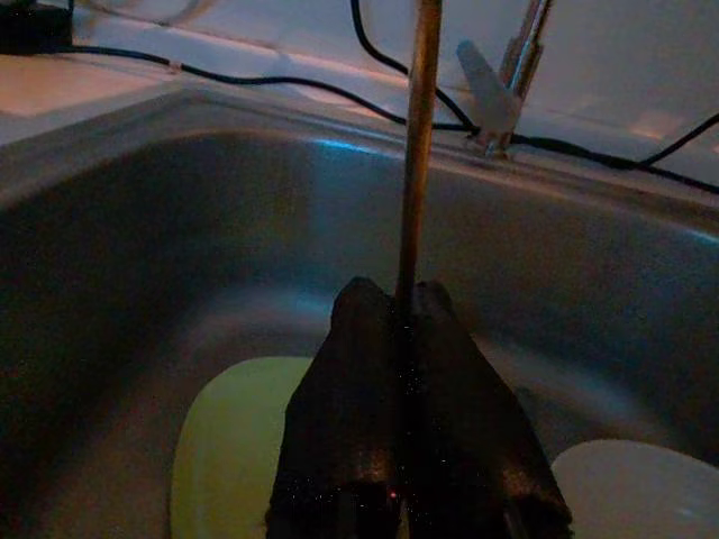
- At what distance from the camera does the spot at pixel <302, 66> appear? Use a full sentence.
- The spot at pixel <302, 66> appears at a camera distance of 414 mm.
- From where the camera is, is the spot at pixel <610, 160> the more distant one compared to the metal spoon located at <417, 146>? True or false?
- true
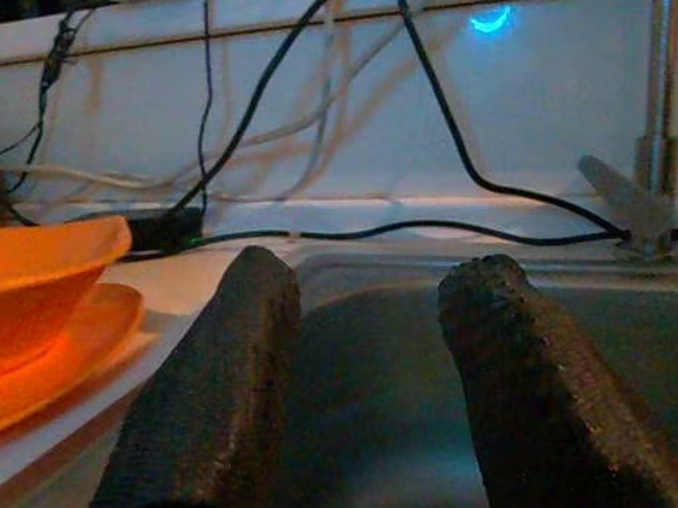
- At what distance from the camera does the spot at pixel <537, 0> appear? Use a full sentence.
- The spot at pixel <537, 0> appears at a camera distance of 426 mm.
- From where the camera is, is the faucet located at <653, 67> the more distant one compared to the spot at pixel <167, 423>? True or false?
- true
